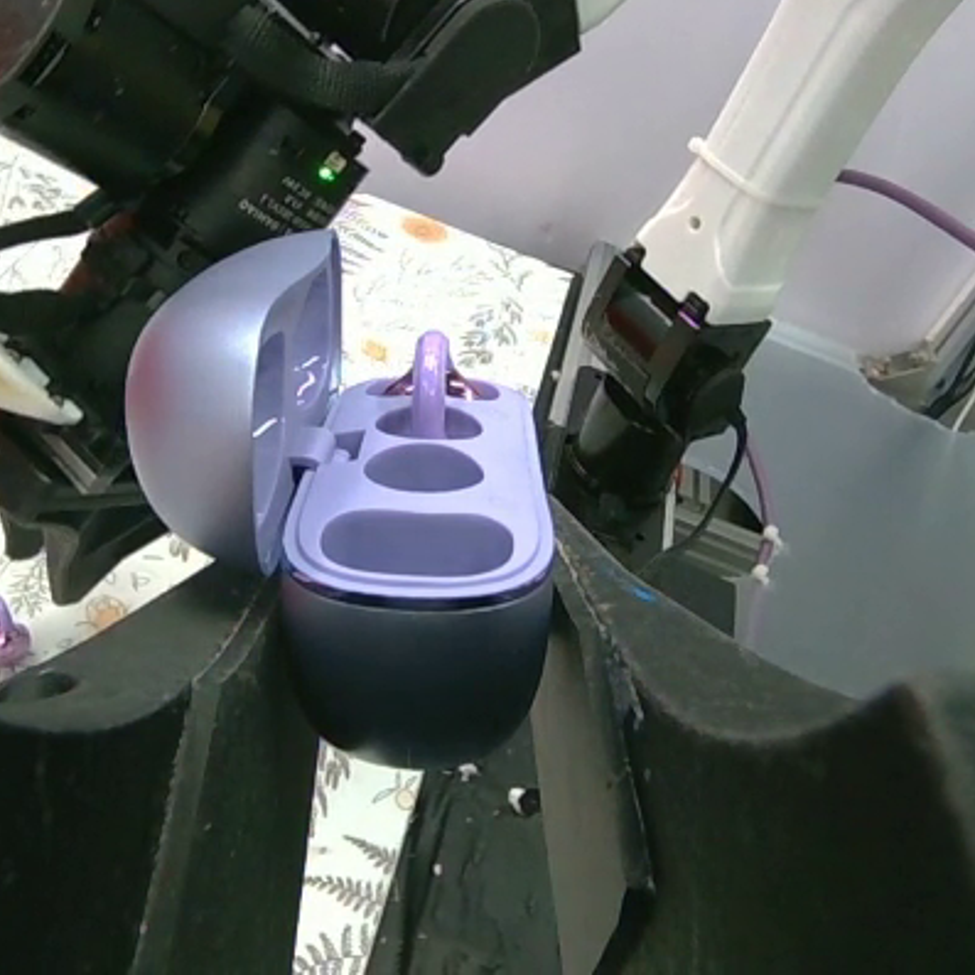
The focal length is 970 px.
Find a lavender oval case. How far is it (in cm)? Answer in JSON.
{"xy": [391, 497], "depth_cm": 9.9}
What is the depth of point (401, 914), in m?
0.358
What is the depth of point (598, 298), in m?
0.516
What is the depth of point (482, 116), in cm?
27.8
